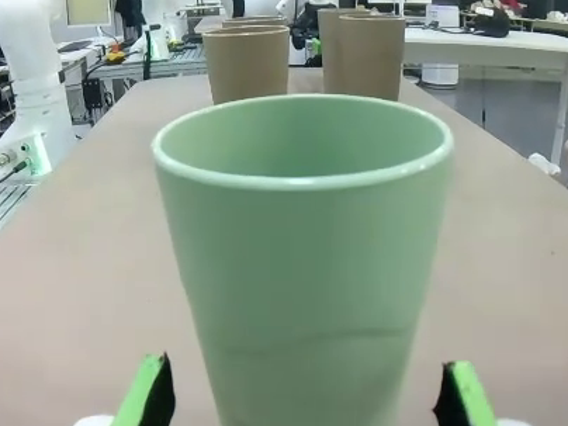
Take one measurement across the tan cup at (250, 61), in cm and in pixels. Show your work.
Real span ≈ 7.7 cm
Edges: (208, 68), (288, 56)
Span in pixels = √((288 - 208)² + (68 - 56)²) = 81 px
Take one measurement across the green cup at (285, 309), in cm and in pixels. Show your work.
Real span ≈ 7.2 cm
Edges: (197, 330), (427, 277)
Span in pixels = √((427 - 197)² + (330 - 277)²) = 236 px
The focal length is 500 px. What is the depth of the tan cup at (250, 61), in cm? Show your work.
Depth = focal length · real span / span in pixels = 500 · 7.7 / 81 = 47.5 cm
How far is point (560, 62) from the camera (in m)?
1.900
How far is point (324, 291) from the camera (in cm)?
12.5
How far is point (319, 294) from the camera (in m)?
0.125
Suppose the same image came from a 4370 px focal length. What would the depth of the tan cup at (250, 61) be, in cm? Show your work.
Depth = focal length · real span / span in pixels = 4370 · 7.7 / 81 = 415.4 cm
